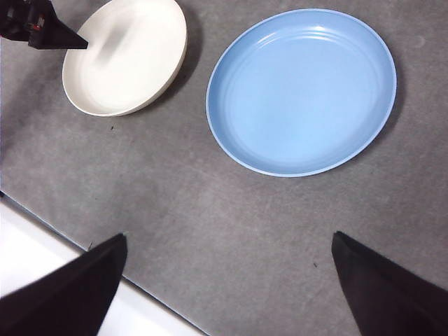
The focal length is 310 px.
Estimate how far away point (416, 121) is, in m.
0.316
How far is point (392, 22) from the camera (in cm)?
35.8
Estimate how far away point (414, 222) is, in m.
0.289
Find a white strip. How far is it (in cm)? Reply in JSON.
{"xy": [31, 255], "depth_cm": 40.9}
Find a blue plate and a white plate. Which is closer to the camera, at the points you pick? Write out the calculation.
Blue plate: at (302, 90), depth ≈ 36.1 cm
White plate: at (126, 56), depth ≈ 46.3 cm
Comparison: 36.1 < 46.3
Closer to the camera: blue plate
